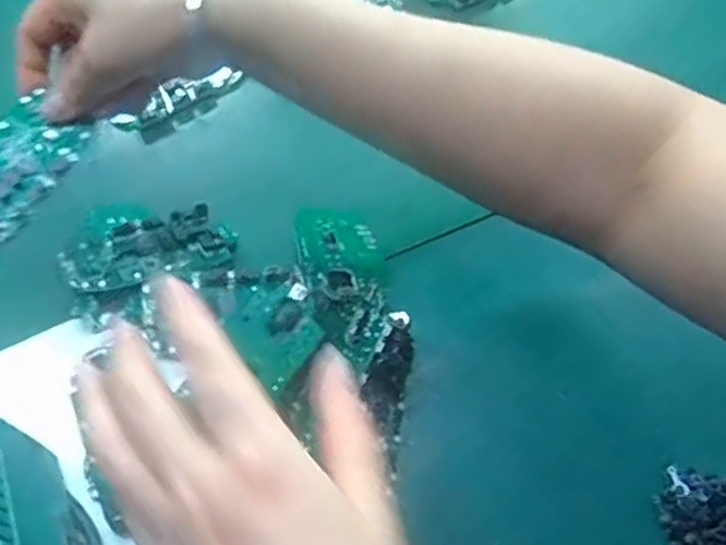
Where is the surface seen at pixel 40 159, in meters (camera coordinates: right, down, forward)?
(-0.165, -0.058, 0.376)

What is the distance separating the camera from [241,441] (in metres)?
0.234

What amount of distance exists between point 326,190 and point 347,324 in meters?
0.168

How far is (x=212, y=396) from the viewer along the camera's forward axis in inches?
9.54

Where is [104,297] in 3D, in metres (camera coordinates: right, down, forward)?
(-0.136, 0.013, 0.387)

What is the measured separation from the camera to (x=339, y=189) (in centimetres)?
51.2

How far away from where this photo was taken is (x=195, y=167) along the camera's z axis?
507 mm

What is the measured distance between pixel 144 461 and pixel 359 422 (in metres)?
0.076

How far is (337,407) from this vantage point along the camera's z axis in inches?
10.78

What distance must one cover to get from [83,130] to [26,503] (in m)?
0.191

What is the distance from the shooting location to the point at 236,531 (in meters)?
0.226

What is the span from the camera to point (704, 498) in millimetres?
370

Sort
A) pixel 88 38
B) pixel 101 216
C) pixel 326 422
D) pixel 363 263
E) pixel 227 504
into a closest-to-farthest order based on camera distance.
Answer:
pixel 227 504, pixel 326 422, pixel 88 38, pixel 363 263, pixel 101 216

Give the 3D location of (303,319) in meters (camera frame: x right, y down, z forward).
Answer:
(-0.030, 0.024, 0.376)

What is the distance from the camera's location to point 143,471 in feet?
0.811

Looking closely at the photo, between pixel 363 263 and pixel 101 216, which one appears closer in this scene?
pixel 363 263

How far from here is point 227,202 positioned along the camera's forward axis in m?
0.515

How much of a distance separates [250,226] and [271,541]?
32.0 cm

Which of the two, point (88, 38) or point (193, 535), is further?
point (88, 38)

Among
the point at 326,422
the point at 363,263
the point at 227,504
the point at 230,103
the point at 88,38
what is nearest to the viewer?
the point at 227,504

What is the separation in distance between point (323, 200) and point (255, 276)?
4.99 inches

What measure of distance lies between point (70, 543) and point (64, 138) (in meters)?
0.200

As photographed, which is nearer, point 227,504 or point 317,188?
point 227,504
